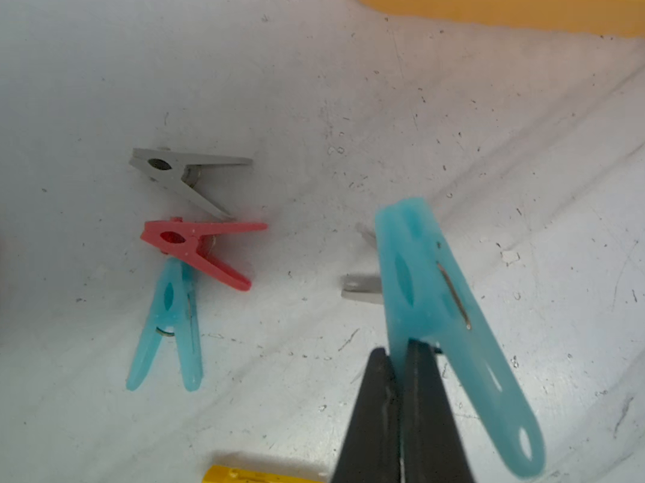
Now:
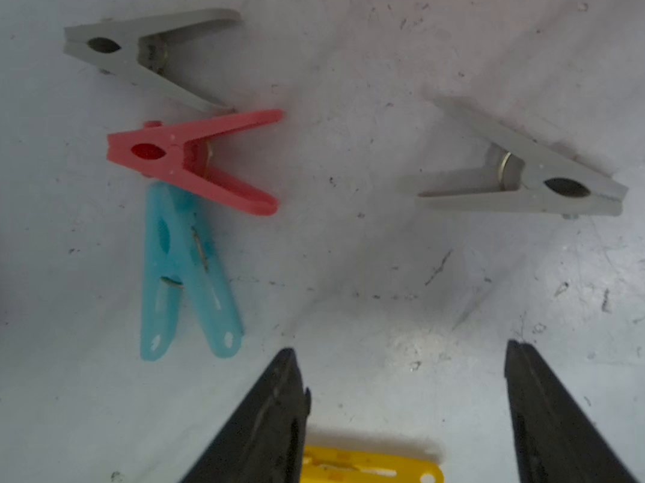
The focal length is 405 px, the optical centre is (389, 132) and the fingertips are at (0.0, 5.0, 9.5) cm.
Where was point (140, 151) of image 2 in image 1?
[166, 236]
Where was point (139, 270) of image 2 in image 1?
[138, 320]
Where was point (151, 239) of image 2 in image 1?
[158, 298]
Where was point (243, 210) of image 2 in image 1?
[229, 285]
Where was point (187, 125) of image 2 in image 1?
[205, 224]
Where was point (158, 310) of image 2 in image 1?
[144, 352]
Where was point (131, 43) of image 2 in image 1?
[180, 167]
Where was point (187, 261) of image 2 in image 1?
[182, 316]
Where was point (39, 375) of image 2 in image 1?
[16, 400]
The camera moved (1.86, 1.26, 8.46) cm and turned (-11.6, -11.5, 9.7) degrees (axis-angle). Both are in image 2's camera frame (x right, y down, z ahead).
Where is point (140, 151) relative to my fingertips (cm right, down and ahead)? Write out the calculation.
Match in image 1: (166, 236)
Lens distortion: small
Corrected for the turn = (166, 236) rotated by (11.6, 11.5, -9.7) degrees = (280, 173)
Shift in x = 280 - 140 = 140 px
Pixels from centre = 280 - 389 = -109 px
Depth = (focal length * move right - pixels from centre * move ahead) / shift = (405 * 1.86 - (-109) * 8.46) / 140 = (753.3 - (-922.14)) / 140 = 1675.44 / 140 = 12.0 cm
Right of the camera = (x - centre x) * depth / focal length = (140 - 389) * 12.0 / 405 = -7.4 cm
Down from the camera = (y - centre y) * depth / focal length = (151 - 132) * 12.0 / 405 = 0.6 cm
From the fingertips = (right, down, depth) - fingertips = (-7.4, 0.6, 12.0) - (0.0, 5.0, 9.5) = (-7.4, -4.4, 2.5) cm
Is that point where the fingertips would close? no
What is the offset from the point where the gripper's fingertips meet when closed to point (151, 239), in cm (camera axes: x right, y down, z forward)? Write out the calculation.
Match in image 1: (158, 298)
Lens distortion: small
Corrected for the turn = (158, 298) rotated by (11.6, 11.5, -9.7) degrees = (286, 224)
Shift in x = 286 - 151 = 135 px
Pixels from centre = 286 - 389 = -103 px
Depth = (focal length * move right - pixels from centre * move ahead) / shift = (405 * 1.86 - (-103) * 8.46) / 135 = (753.3 - (-871.38)) / 135 = 1624.68 / 135 = 12.0 cm
Right of the camera ≈ -7.1 cm
Down from the camera ≈ 3.0 cm
From the fingertips = (right, down, depth) - fingertips = (-7.1, 3.0, 12.0) - (0.0, 5.0, 9.5) = (-7.1, -2.0, 2.5) cm
Is that point where the fingertips would close? no
